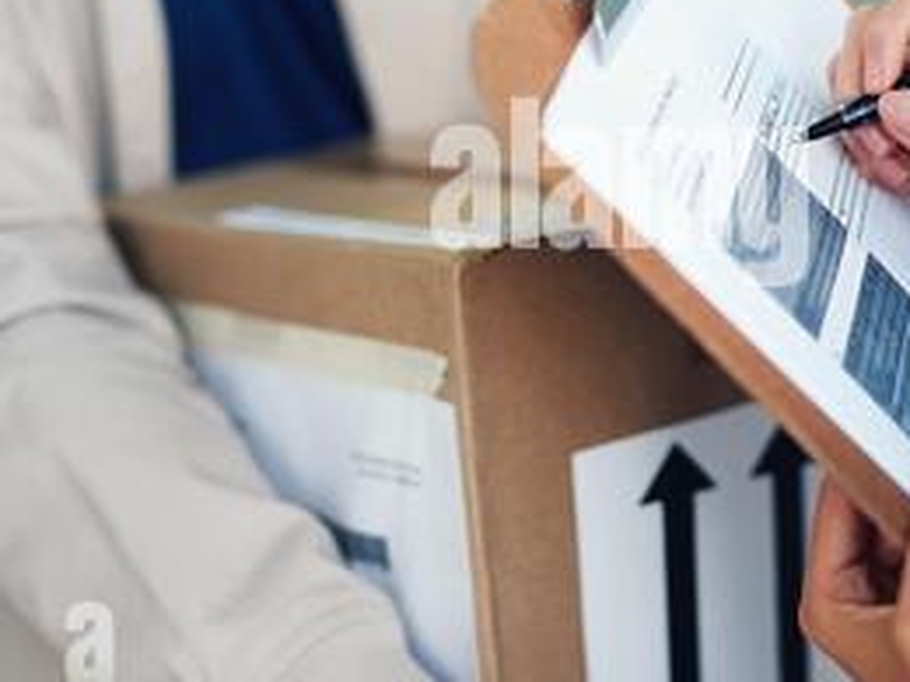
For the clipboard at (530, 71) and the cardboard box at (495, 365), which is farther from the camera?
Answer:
the cardboard box
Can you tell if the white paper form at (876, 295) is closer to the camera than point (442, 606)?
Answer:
yes
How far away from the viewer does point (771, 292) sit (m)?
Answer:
approx. 0.67 m
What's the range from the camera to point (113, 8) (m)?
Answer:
approx. 1.08 m
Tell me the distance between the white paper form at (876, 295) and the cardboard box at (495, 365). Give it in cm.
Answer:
approx. 15 cm
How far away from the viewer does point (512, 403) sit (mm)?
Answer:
approx. 805 mm
